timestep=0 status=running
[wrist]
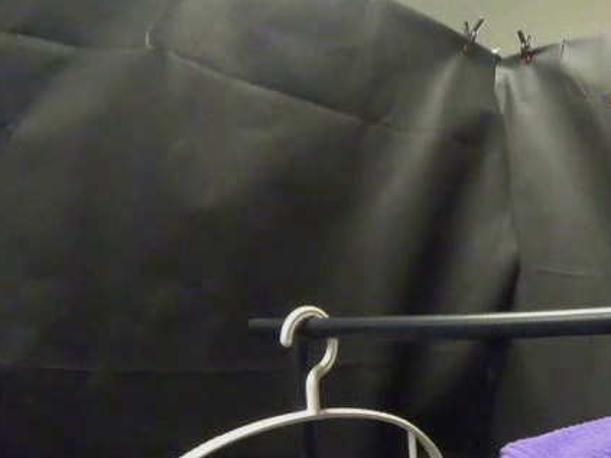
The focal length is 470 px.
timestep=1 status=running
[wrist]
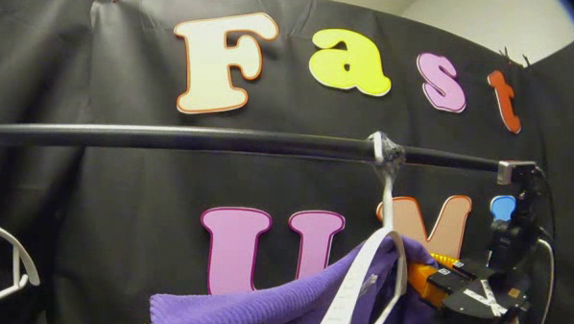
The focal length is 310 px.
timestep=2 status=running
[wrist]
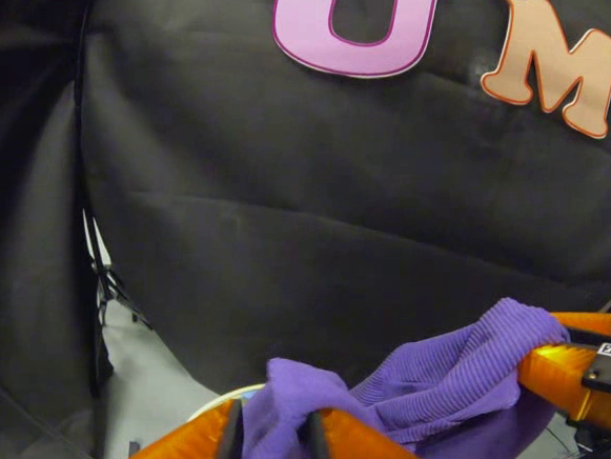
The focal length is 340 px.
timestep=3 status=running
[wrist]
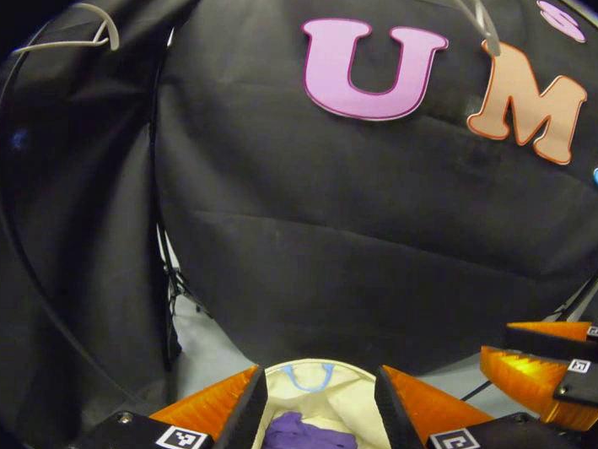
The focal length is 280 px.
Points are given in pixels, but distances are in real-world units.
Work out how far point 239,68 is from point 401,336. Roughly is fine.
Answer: approximately 93cm
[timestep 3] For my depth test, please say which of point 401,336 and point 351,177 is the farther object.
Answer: point 401,336
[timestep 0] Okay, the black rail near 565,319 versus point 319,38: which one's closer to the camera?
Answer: the black rail near 565,319
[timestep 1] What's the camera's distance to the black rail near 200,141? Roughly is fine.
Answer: approximately 20cm
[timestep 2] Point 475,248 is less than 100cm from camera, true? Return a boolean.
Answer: true
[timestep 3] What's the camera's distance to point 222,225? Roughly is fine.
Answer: approximately 63cm
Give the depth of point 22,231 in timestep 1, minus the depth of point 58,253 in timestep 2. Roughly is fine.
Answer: -18cm
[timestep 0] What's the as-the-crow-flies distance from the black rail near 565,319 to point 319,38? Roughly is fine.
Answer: approximately 58cm
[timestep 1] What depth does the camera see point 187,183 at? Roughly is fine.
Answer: approximately 60cm
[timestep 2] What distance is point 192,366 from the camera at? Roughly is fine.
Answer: approximately 87cm
